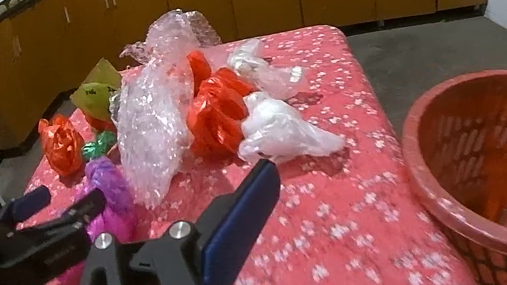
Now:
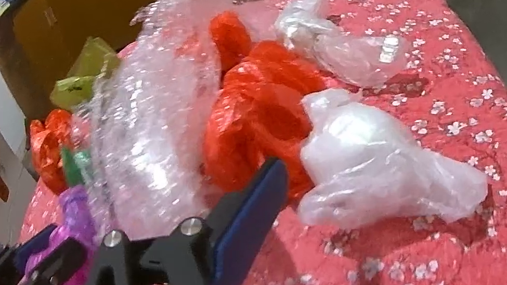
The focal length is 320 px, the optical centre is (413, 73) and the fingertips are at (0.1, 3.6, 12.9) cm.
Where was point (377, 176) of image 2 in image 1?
[278, 130]
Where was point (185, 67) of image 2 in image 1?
[172, 82]
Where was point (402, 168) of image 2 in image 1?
[291, 127]
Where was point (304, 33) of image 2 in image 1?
[246, 66]
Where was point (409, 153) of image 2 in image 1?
[296, 121]
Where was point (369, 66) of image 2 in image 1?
[285, 86]
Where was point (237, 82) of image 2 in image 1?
[208, 87]
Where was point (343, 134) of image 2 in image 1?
[263, 111]
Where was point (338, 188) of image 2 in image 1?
[258, 135]
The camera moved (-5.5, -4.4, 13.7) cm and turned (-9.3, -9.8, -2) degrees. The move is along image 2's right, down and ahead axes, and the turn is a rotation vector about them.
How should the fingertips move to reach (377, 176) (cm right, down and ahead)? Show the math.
In image 1: (278, 130)
Lens distortion: significant, but it mostly cancels in the depth
Without the rotation = (278, 130) rotated by (9.3, 9.8, 2) degrees = (339, 72)
Parallax in y = 72 - 176 = -104 px
Pixels from centre = 72 - 73 = -1 px
Depth = (focal length × move down - pixels from centre × move ahead) / parallax = (320 × (-4.4) - (-1) × 13.7) / (-104) = (-1408 - (-13.7)) / (-104) = -1394.3 / (-104) = 13.4 cm
Right of the camera ≈ -1.6 cm
Down from the camera ≈ 4.5 cm
From the fingertips = (right, down, depth) - fingertips = (-1.6, 4.5, 13.4) - (0.1, 3.6, 12.9) = (-1.7, 0.9, 0.5) cm
Between the fingers? yes
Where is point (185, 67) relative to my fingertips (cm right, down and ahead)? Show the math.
In image 1: (172, 82)
Lens distortion: too large to triangulate
Estimated depth ≈ 16.7 cm
Right of the camera ≈ -14.6 cm
Down from the camera ≈ -0.4 cm
From the fingertips = (right, down, depth) - fingertips = (-14.6, -0.4, 16.7) - (0.1, 3.6, 12.9) = (-14.7, -4.0, 3.8) cm
Between the fingers? no
